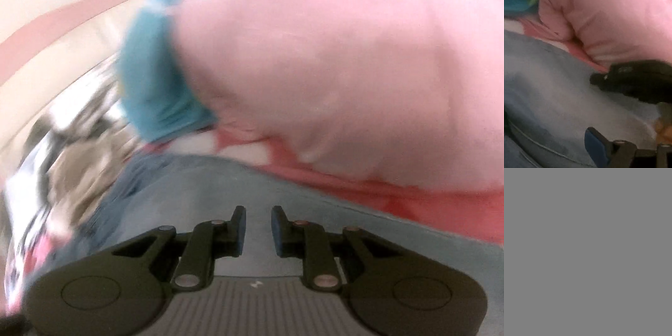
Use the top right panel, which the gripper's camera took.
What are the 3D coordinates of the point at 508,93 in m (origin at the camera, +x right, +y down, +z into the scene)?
(-0.080, 0.010, 0.197)

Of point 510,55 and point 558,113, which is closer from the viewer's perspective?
point 558,113

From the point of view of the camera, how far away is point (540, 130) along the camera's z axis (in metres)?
0.191

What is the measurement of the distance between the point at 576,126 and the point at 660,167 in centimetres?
16.0

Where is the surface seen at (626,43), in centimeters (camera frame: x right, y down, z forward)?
(6.4, -6.4, 32.9)

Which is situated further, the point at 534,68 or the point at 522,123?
the point at 534,68

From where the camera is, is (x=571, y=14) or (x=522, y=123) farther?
(x=571, y=14)

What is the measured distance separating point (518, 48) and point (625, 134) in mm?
198

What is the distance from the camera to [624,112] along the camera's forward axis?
294 millimetres

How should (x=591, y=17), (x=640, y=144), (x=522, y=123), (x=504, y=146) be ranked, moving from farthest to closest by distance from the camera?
(x=591, y=17) > (x=640, y=144) > (x=522, y=123) > (x=504, y=146)

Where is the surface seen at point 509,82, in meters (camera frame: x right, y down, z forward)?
(-0.087, -0.001, 0.217)

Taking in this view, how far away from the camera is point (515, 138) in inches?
6.83

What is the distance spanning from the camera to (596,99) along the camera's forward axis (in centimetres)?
28.8

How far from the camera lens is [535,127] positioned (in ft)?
0.621

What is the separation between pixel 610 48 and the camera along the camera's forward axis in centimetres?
34.4

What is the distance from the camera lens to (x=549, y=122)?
0.678ft

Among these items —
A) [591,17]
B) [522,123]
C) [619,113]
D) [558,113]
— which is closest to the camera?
[522,123]

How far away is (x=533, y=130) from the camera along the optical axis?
18.7 centimetres

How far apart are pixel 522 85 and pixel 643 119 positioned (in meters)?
0.183

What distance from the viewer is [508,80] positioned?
0.221 m

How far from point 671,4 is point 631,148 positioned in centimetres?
31.9

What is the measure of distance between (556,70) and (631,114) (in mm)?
127
